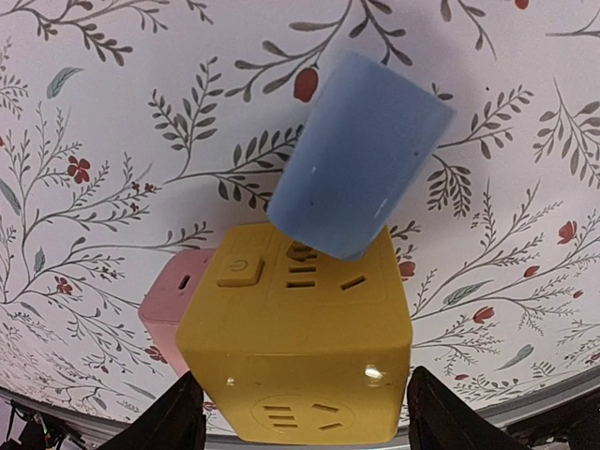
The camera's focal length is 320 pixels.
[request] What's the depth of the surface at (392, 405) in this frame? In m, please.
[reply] about 0.078 metres
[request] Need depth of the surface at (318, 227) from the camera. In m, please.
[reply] about 0.070 metres
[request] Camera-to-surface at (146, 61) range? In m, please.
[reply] about 0.091 metres
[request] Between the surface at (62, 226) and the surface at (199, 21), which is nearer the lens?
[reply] the surface at (199, 21)
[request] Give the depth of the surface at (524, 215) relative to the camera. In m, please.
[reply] about 0.107 metres
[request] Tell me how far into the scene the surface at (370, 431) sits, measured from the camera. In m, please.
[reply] about 0.087 metres
